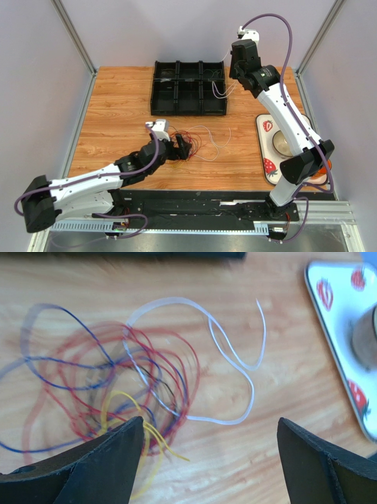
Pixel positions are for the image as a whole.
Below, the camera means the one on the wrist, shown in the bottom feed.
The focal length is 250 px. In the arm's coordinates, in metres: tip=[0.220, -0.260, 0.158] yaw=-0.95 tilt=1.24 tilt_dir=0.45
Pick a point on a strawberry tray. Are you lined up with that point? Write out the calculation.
Strawberry tray: at (335, 339)
Going straight down, the gripper lands at: (151, 449)
Error right in the image ~ 0.314 m
Error up in the image ~ 0.213 m
Image right, in the arm's axes = (cos(yaw), sin(yaw)) = (cos(-0.95), sin(-0.95)) = (0.582, -0.813)
Image up, in the arm's axes = (-sin(yaw), cos(yaw)) = (0.813, 0.582)
Move = error right * image right + error up * image up = 0.314 * (0.582, -0.813) + 0.213 * (0.813, 0.582) = (0.356, -0.131) m
Target = tip + move = (0.220, -0.260) + (0.356, -0.131) = (0.576, -0.391) m
Length of the move = sqrt(0.356**2 + (-0.131)**2) = 0.379 m
Lined up (within 0.02 m)? 0.379 >= 0.02, so no
